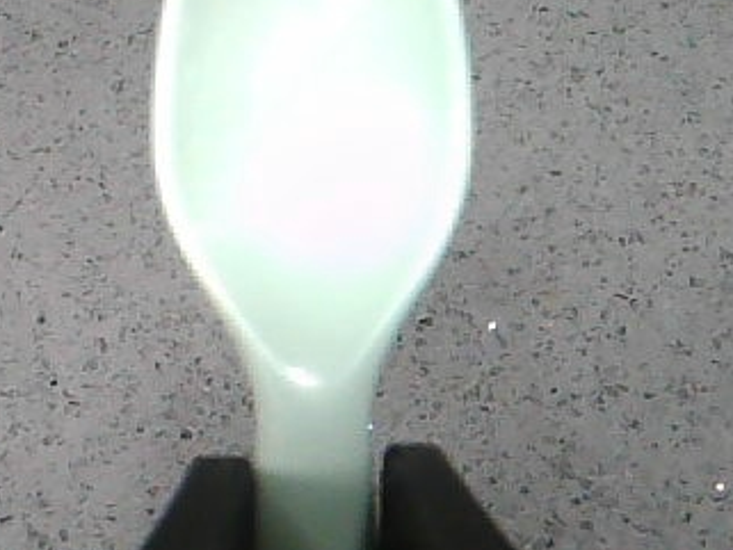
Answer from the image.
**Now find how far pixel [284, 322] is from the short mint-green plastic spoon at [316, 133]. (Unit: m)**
approx 0.02 meters

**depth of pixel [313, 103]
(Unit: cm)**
Maybe 12 centimeters.

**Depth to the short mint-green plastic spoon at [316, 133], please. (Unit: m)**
Roughly 0.12 meters.

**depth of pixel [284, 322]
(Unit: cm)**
Roughly 12 centimeters from the viewpoint.

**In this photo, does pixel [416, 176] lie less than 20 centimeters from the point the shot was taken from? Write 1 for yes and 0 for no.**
1

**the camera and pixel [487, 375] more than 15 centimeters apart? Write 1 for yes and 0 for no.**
1

